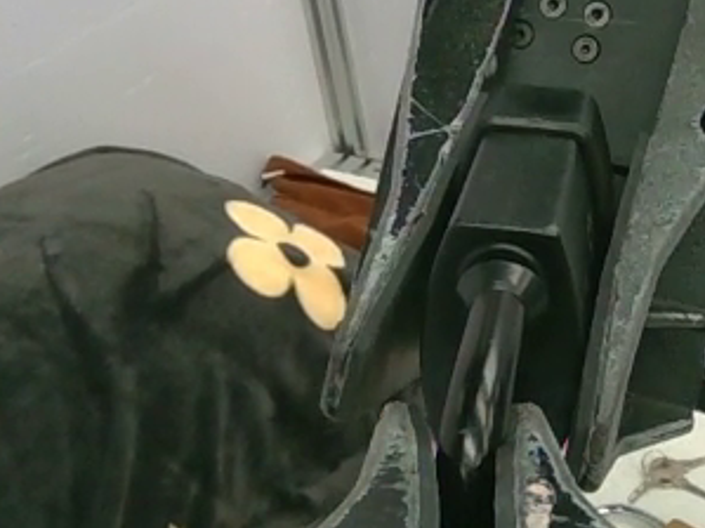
Check if pixel <425, 206> is closer to camera than pixel <48, 305>. Write 1 for yes and 0 for no.
1

Estimate, in the real 3D scene, the distance from pixel <562, 192> to pixel <425, 206>.
2.8 cm.

What's the camera's distance to pixel <71, 64>?
85.2 cm.

depth from camera for pixel <324, 187>
99.8 cm.

How do pixel <220, 324> and pixel <562, 192> compare, which is closer to the camera?
Pixel <562, 192>.

Distance of pixel <633, 222> from the lens?
17.7 cm.

How far is pixel <633, 222> located from pixel <71, 64>?
74.2 cm.

